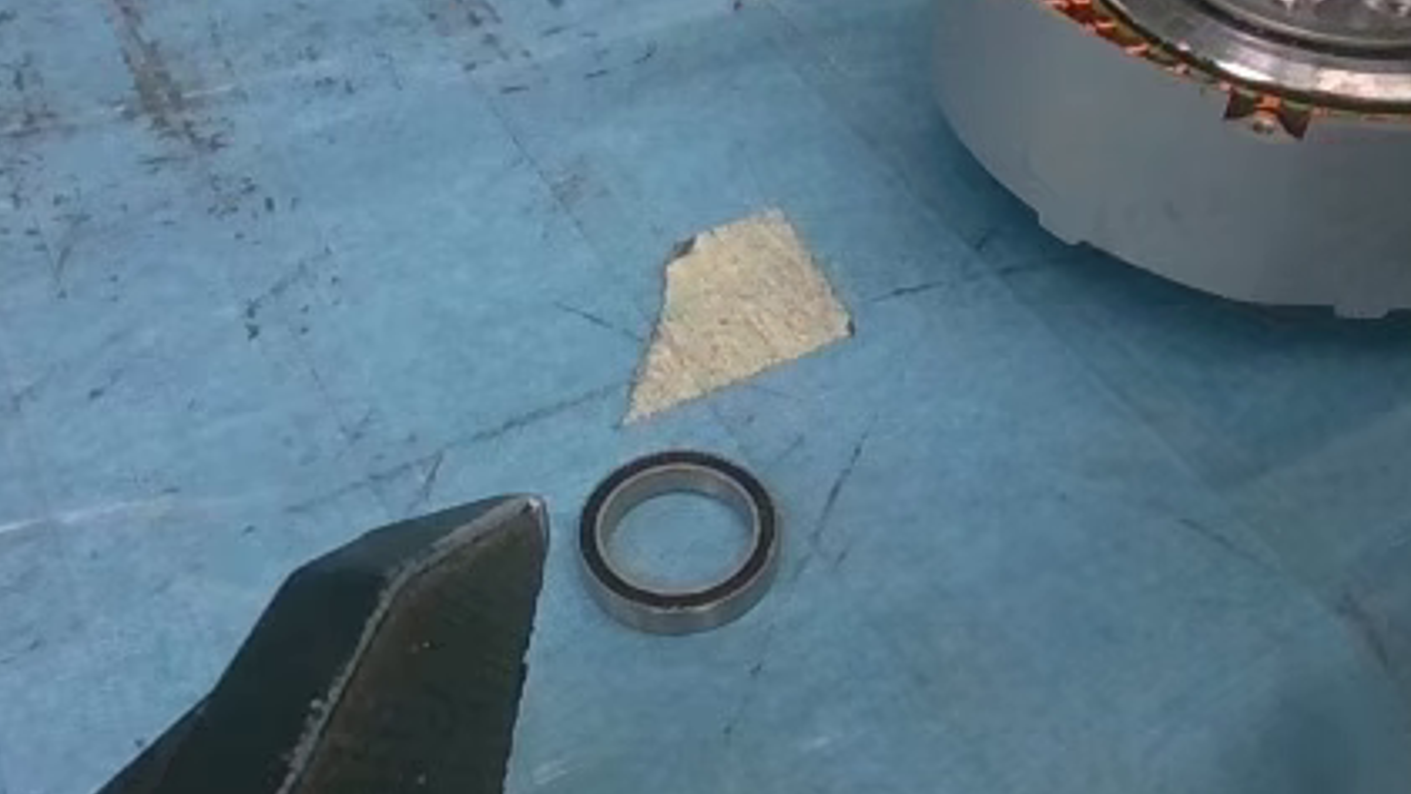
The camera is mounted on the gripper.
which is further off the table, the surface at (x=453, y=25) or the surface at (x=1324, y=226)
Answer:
The surface at (x=1324, y=226)
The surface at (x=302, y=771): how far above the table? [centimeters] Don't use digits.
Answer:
Five centimetres
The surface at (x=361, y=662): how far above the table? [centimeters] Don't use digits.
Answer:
Five centimetres
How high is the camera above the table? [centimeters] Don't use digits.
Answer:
Eleven centimetres
